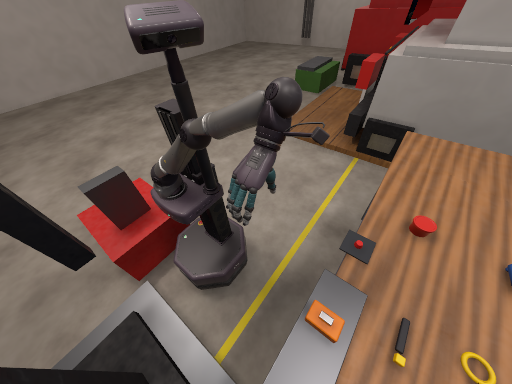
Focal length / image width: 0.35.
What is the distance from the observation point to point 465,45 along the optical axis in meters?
1.56

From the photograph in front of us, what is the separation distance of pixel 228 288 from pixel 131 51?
6856 millimetres

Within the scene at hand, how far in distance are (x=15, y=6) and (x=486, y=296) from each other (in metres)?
7.24

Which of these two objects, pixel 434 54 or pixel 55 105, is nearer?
pixel 434 54

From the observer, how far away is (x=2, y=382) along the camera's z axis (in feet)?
1.54

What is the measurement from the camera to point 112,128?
3345 millimetres

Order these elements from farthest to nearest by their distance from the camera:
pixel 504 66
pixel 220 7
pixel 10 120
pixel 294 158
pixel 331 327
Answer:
1. pixel 220 7
2. pixel 10 120
3. pixel 294 158
4. pixel 504 66
5. pixel 331 327

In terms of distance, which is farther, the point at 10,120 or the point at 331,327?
the point at 10,120

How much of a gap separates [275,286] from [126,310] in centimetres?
102.9

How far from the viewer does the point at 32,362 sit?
1212 millimetres

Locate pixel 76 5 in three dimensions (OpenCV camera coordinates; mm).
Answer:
(-3950, -4104, 4286)

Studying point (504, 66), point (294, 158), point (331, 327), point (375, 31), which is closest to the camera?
point (331, 327)

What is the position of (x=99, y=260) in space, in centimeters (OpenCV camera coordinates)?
(-133.5, 58.4, 166.2)

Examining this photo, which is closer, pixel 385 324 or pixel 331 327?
pixel 331 327

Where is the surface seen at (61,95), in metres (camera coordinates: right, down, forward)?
(-4.669, -2.316, 4.676)

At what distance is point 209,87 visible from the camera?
14.780 ft

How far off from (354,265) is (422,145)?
0.93 m

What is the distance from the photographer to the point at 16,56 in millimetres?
3952

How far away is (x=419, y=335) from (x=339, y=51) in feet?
25.32

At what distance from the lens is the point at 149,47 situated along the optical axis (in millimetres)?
472

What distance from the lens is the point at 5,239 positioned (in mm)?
1866

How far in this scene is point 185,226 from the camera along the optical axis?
1.68m

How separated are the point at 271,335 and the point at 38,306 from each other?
171.3cm
